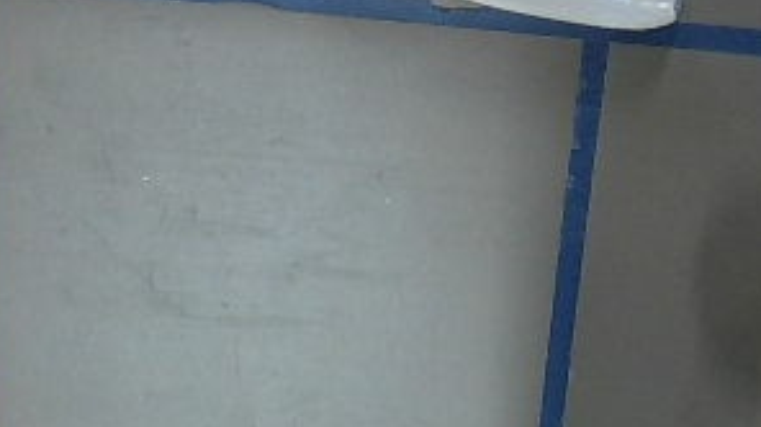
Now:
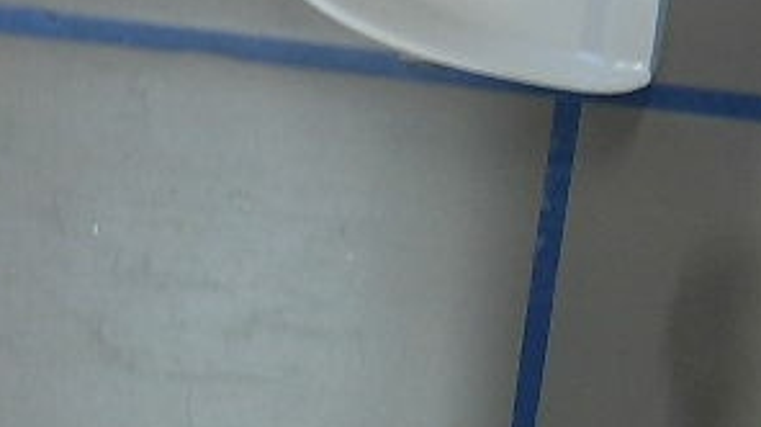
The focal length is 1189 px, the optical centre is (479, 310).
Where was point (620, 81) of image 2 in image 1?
[647, 19]
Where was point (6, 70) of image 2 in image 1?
[57, 25]
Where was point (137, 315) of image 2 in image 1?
[186, 258]
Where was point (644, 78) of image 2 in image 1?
[669, 17]
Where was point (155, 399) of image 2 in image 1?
[204, 340]
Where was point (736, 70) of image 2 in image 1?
[759, 8]
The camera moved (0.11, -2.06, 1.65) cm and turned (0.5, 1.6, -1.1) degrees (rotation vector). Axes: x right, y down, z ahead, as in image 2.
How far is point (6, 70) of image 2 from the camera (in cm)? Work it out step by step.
Match in image 1: (57, 25)
Lens distortion: small
Corrected for the turn = (57, 25) rotated by (-0.5, -1.6, 1.1) degrees = (26, 25)
Parallax in y = 25 - 70 = -45 px
Pixels from centre = 25 - 310 = -285 px
Depth = (focal length * move down - pixels from centre * move ahead) / parallax = (1189 * (-2.06) - (-285) * 1.65) / (-45) = (-2449.34 - (-470.25)) / (-45) = -1979.09 / (-45) = 44.0 cm
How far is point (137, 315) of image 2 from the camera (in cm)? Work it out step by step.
Match in image 1: (186, 258)
Lens distortion: small
Corrected for the turn = (186, 258) rotated by (-0.5, -1.6, 1.1) degrees = (152, 262)
Parallax in y = 262 - 315 = -53 px
Pixels from centre = 262 - 310 = -48 px
Depth = (focal length * move down - pixels from centre * move ahead) / parallax = (1189 * (-2.06) - (-48) * 1.65) / (-53) = (-2449.34 - (-79.2)) / (-53) = -2370.14 / (-53) = 44.7 cm
